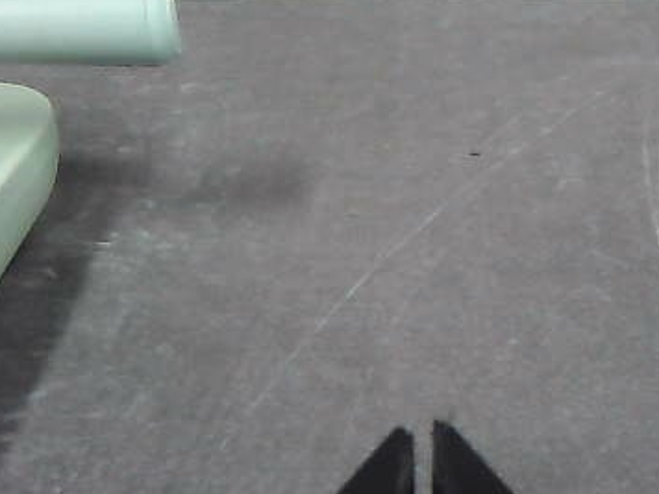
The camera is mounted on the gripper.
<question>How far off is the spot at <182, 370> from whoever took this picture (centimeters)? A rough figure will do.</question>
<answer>31</answer>
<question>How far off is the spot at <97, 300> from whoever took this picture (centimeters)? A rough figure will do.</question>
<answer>35</answer>
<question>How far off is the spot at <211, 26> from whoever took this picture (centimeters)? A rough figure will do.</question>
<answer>62</answer>
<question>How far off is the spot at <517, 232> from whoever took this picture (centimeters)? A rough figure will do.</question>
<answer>38</answer>
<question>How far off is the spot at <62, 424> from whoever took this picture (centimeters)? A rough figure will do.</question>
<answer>29</answer>
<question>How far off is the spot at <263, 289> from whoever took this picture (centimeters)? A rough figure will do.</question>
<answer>35</answer>
